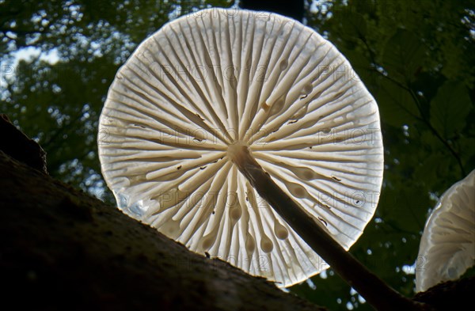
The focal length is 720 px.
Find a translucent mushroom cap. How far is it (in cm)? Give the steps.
Pixel: (250, 111)
Opposite edges: (112, 85), (378, 194)
Size in pixels = sqrt((378 - 112)^2 + (194 - 85)^2) = 287 px
Physical size ≈ 5.8 cm
Depth = focal length * physical size / size in pixels = 720 * 5.8 / 287 = 14.6 cm
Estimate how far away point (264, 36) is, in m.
0.14
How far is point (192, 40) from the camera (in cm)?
13.7
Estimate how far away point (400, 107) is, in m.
0.14
